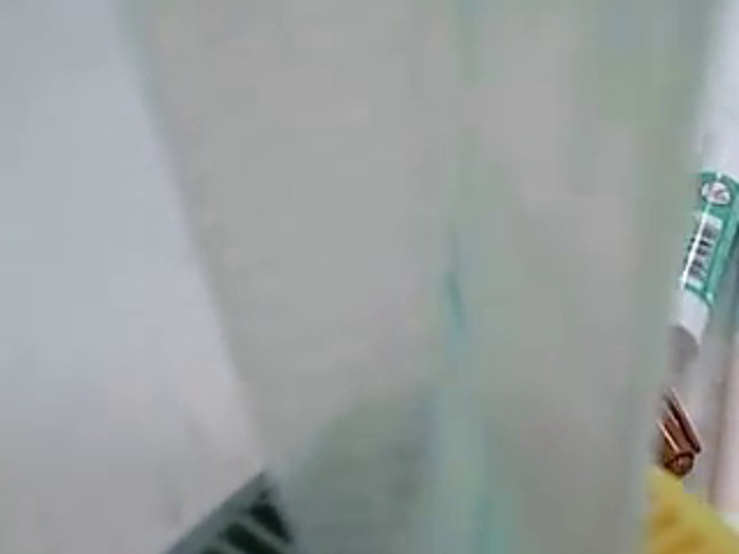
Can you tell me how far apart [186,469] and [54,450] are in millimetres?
38

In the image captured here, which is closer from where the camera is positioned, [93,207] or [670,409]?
[670,409]

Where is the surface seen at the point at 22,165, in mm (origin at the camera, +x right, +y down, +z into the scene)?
(-120, -39, 387)

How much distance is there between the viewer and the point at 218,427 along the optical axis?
30.1 centimetres

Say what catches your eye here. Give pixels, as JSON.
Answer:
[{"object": "pouch", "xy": [401, 142]}]

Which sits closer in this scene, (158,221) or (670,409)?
(670,409)

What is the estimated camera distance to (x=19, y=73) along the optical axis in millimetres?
424

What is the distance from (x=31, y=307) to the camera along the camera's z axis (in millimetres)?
341

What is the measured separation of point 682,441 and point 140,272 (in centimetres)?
17.7

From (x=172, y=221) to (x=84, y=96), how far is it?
8.2 centimetres

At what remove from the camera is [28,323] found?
1.105 ft

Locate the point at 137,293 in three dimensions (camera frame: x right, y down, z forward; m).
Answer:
(-0.071, 0.005, 0.339)

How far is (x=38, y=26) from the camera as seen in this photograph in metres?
0.445

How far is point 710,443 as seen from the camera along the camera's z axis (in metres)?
0.277

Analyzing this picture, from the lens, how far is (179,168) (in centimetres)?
37.5

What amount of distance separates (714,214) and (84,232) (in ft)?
0.674

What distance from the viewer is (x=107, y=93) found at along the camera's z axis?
0.410 m
